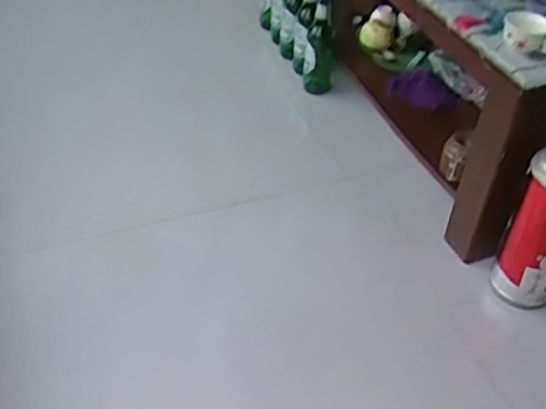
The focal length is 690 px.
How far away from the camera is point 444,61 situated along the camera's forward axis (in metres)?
1.615

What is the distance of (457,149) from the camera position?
4.441 feet

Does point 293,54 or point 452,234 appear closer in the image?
point 452,234

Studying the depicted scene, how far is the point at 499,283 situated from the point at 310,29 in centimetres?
81.1

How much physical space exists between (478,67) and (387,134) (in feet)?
1.021

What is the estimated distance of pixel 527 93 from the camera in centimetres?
112.1

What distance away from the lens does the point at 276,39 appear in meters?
1.911

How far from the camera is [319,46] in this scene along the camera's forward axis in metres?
1.690

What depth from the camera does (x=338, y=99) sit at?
5.741ft

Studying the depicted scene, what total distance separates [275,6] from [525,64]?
0.924m

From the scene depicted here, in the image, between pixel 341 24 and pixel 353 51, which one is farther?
pixel 341 24

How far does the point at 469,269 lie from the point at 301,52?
2.505 ft

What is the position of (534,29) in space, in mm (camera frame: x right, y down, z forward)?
(451, -302, 1166)

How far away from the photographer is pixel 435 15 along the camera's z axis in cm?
123.9

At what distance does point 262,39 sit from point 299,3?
0.581ft

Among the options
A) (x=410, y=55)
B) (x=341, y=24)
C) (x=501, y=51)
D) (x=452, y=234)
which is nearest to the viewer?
(x=501, y=51)

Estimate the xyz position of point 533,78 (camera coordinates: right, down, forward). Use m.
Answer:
(0.431, -0.209, 1.117)

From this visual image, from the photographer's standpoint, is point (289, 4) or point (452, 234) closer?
point (452, 234)

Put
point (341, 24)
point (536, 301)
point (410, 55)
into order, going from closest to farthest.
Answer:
point (536, 301)
point (410, 55)
point (341, 24)

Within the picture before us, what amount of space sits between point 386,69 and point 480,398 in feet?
2.732

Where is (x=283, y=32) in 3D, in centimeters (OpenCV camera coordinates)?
(2.9, -46.2, 184.3)

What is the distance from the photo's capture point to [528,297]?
127.5 centimetres

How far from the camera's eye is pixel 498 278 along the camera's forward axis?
129.6 cm
